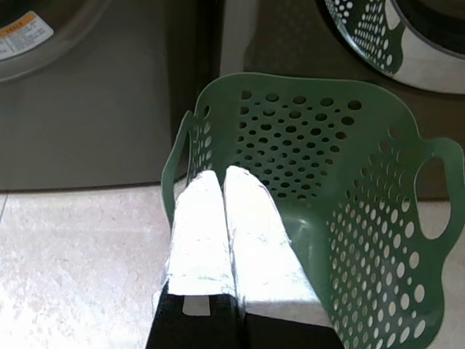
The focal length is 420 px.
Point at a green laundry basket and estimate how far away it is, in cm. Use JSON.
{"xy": [317, 133], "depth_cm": 65.7}
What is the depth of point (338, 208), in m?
0.724
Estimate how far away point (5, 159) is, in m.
0.742
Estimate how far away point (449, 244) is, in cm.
41.3
